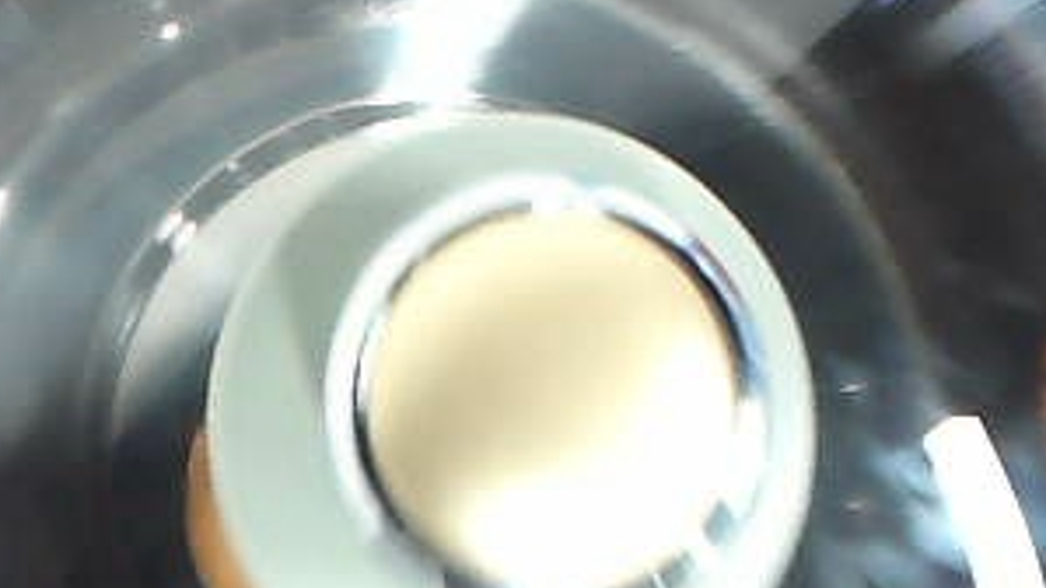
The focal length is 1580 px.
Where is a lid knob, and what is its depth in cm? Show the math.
Pixel: (547, 404)
Edges: (404, 280), (701, 525)
Apparent size = sqrt((701 - 404)**2 + (525 - 280)**2) = 385 px
Actual size ~ 3.9 cm
Depth = focal length * actual size / apparent size = 1580 * 3.9 / 385 = 16.0 cm
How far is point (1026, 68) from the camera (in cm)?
25.2
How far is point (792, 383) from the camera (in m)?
0.189
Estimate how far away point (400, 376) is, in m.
0.161
